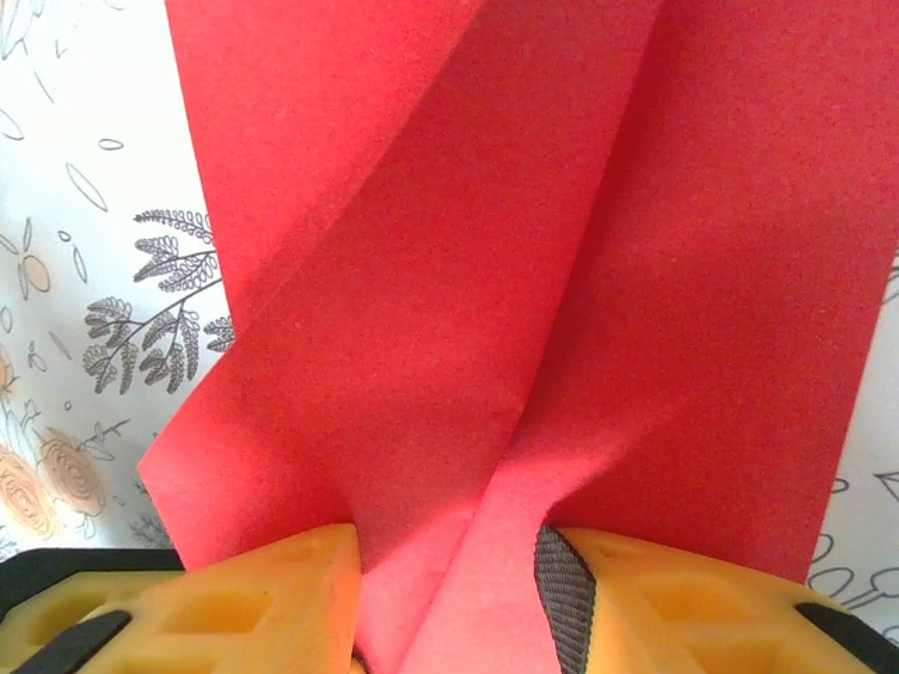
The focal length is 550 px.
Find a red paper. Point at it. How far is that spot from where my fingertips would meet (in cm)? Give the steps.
Where the fingertips would meet: at (460, 545), depth ~ 9.3 cm
Red paper: at (579, 291), depth ~ 7.3 cm
Forward = object depth - fingertip depth = 7.3 - 9.3 = -2.0 cm
Right of the fingertips ~ 1.5 cm
Down from the fingertips ~ -4.2 cm
Straight-line distance = sqrt(forward**2 + right**2 + down**2) = sqrt((-2.0)**2 + 1.5**2 + (-4.2)**2) = 4.9 cm
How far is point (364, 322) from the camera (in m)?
0.082
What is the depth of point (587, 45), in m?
0.061
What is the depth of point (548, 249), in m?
0.072
